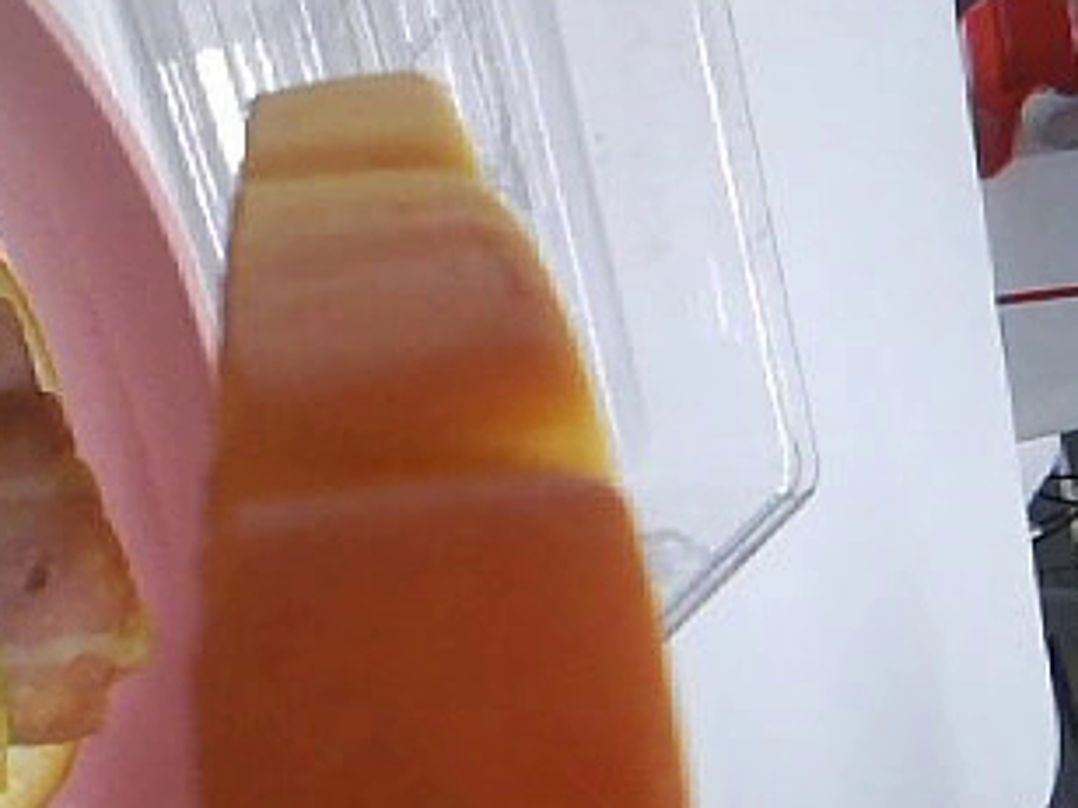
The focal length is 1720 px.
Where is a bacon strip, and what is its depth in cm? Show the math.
Location: (50, 557)
Edges: (2, 302), (88, 731)
Size in pixels = sqrt((88 - 2)**2 + (731 - 302)**2) = 438 px
Physical size ~ 6.3 cm
Distance from the camera = focal length * physical size / size in pixels = 1720 * 6.3 / 438 = 24.7 cm
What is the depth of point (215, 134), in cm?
32.1
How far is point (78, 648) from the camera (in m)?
0.250
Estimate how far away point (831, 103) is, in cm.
54.5
